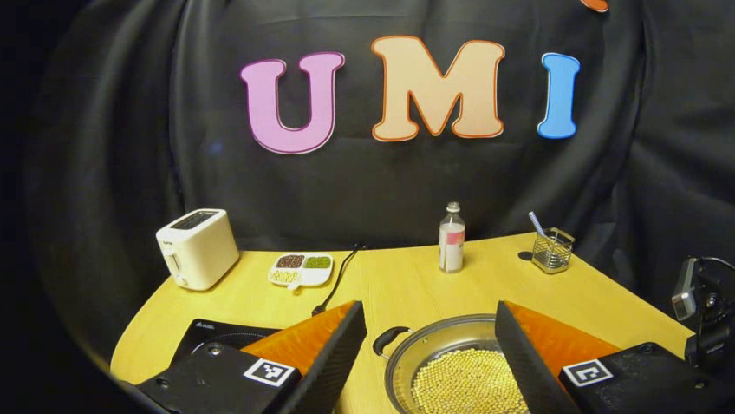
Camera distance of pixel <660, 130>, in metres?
0.414
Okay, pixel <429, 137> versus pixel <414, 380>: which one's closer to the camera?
pixel <414, 380>
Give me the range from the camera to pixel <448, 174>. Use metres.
0.683
